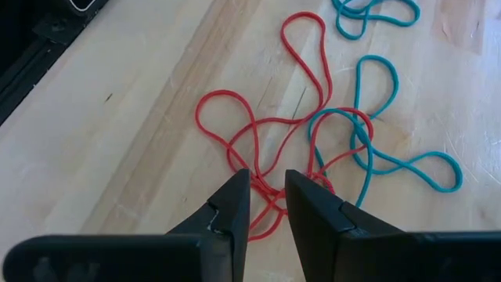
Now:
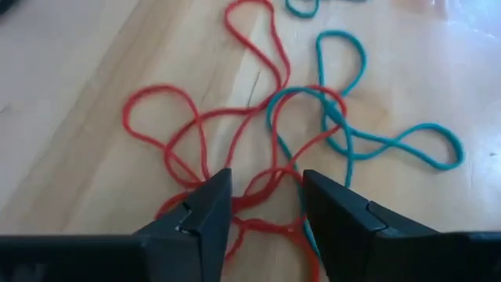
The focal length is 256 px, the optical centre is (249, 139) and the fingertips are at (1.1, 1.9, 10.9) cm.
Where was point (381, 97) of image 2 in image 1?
[404, 123]
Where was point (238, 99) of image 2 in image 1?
[286, 110]
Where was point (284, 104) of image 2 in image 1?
[323, 121]
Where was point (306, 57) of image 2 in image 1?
[347, 78]
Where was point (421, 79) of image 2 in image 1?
[442, 110]
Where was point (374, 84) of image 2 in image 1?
[400, 110]
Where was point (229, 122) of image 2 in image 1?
[278, 129]
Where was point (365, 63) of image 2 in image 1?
[397, 90]
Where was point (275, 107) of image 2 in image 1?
[315, 123]
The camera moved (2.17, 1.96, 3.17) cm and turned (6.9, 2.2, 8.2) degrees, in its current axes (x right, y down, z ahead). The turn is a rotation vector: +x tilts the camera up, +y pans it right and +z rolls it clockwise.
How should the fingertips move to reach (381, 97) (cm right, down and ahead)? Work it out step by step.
Match in image 1: (404, 123)
Lens distortion: small
With the camera's turn undone = (404, 123) rotated by (-6.9, -2.2, -8.2) degrees = (389, 133)
Disparity in y = 133 - 97 = 36 px
Pixels from centre = 133 - 139 = -6 px
Depth = (focal length · move down - pixels from centre · move ahead) / disparity = (256 · 1.96 - (-6) · 3.17) / 36 = (501.76 - (-19.02)) / 36 = 520.78 / 36 = 14.5 cm
Right of the camera = (x - centre x) · depth / focal length = (381 - 249) · 14.5 / 256 = 7.5 cm
Down from the camera = (y - centre y) · depth / focal length = (97 - 139) · 14.5 / 256 = -2.4 cm
From the fingertips = (right, down, depth) - fingertips = (7.5, -2.4, 14.5) - (1.1, 1.9, 10.9) = (6.4, -4.3, 3.6) cm
Is that point where the fingertips would close? no
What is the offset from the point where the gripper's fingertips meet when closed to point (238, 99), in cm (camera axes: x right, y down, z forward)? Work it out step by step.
Match in image 1: (286, 110)
Lens distortion: small
With the camera's turn undone = (286, 110) rotated by (-6.9, -2.2, -8.2) degrees = (274, 137)
Disparity in y = 137 - 99 = 38 px
Pixels from centre = 137 - 139 = -2 px
Depth = (focal length · move down - pixels from centre · move ahead) / disparity = (256 · 1.96 - (-2) · 3.17) / 38 = (501.76 - (-6.34)) / 38 = 508.1 / 38 = 13.4 cm
Right of the camera = (x - centre x) · depth / focal length = (238 - 249) · 13.4 / 256 = -0.6 cm
Down from the camera = (y - centre y) · depth / focal length = (99 - 139) · 13.4 / 256 = -2.1 cm
From the fingertips = (right, down, depth) - fingertips = (-0.6, -2.1, 13.4) - (1.1, 1.9, 10.9) = (-1.7, -4.0, 2.5) cm
Is that point where the fingertips would close? no
